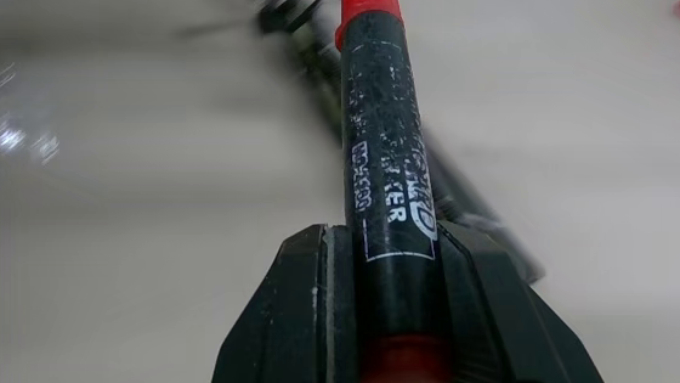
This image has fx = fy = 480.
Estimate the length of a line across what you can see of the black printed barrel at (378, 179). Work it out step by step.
Actual size ≈ 1.7 cm
Edge pixels: (345, 183), (429, 175)
Size in pixels = √((429 - 345)² + (183 - 175)²) = 84 px
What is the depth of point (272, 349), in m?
0.06
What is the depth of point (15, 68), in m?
0.27
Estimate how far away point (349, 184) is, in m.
0.10
